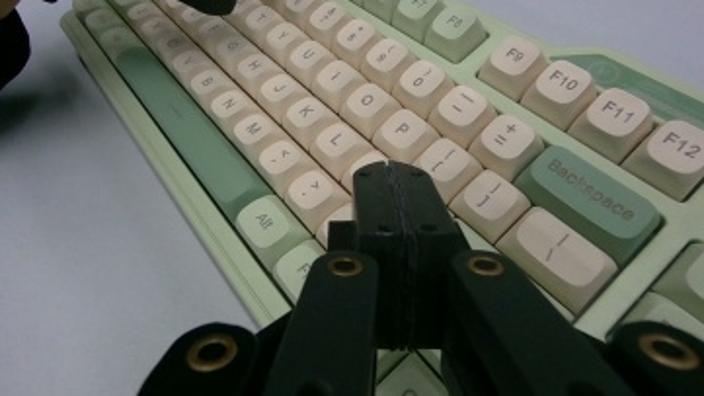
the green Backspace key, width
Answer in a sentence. From the image, the width of the green Backspace key is estimated at 1.8 centimeters.
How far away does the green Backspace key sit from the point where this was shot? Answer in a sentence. The range from the camera to the green Backspace key is 11.8 centimeters.
